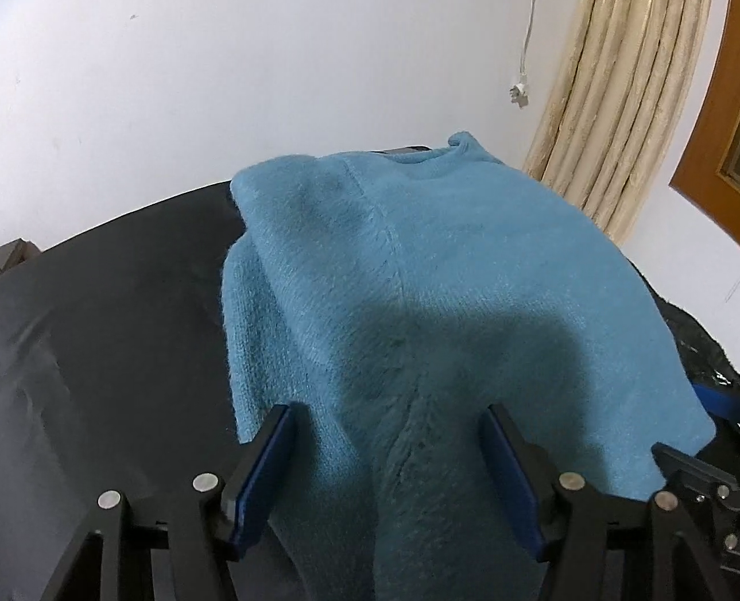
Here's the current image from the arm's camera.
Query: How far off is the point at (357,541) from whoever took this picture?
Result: ~8.3 cm
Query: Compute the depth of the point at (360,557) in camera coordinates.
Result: ~8.0 cm
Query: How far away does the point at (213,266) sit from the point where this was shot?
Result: ~20.4 cm
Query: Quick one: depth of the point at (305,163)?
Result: ~17.2 cm
